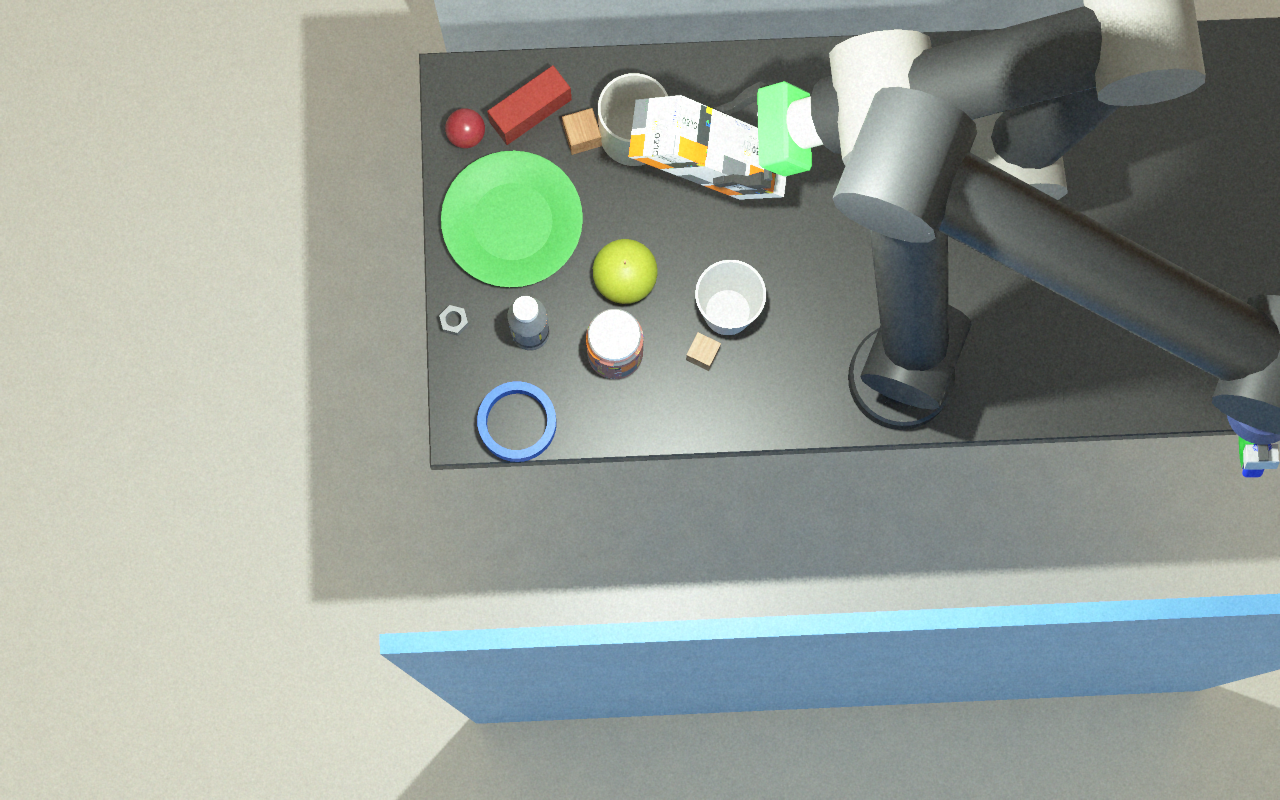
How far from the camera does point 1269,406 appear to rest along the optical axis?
2096mm

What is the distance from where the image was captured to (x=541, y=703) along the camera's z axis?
3050 millimetres

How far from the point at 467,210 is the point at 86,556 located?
1.121 metres

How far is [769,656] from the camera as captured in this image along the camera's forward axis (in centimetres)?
242.4

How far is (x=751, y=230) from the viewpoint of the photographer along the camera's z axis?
9.116ft

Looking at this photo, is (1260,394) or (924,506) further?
(924,506)

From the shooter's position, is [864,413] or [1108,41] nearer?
[1108,41]

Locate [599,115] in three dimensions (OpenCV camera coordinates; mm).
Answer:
(-50, -351, 2707)

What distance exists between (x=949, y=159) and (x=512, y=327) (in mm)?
839

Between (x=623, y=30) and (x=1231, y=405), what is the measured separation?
151.5 centimetres

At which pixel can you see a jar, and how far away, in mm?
(614,344), 2644 mm

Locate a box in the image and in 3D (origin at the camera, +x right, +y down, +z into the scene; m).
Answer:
[698, 144], at (0.064, -0.281, 2.412)

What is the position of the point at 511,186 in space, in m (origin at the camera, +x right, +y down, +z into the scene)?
(-0.163, -0.271, 2.786)

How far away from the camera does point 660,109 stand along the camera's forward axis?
7.884ft

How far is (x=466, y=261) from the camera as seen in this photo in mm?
2755

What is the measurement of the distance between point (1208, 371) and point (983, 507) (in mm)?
1439

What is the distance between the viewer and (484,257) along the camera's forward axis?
9.065 feet

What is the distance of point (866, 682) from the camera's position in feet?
9.592

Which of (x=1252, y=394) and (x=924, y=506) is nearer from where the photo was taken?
(x=1252, y=394)
